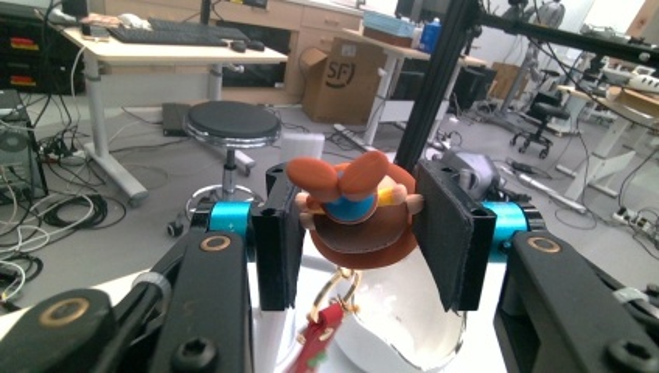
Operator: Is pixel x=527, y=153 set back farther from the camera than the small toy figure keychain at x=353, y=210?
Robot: yep
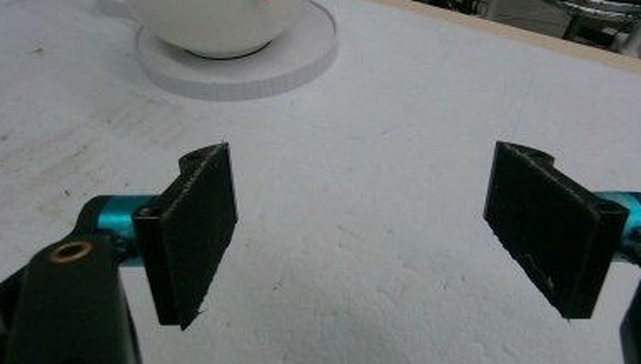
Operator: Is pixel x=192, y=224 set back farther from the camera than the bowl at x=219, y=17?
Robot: nope
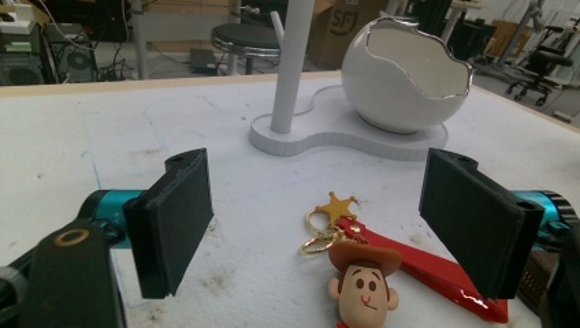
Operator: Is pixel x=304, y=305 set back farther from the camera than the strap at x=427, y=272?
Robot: nope
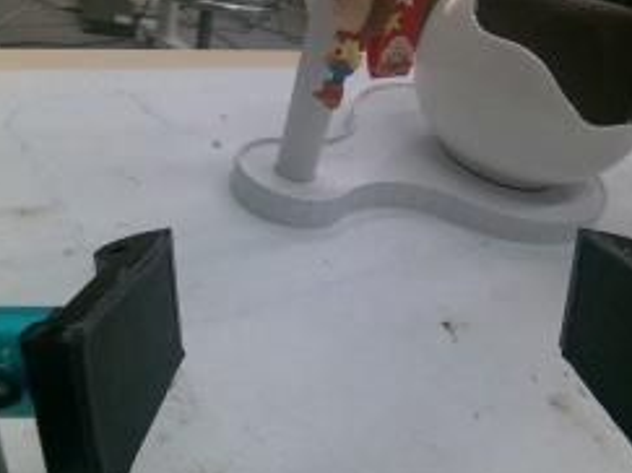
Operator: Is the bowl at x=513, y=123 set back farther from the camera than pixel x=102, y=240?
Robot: yep
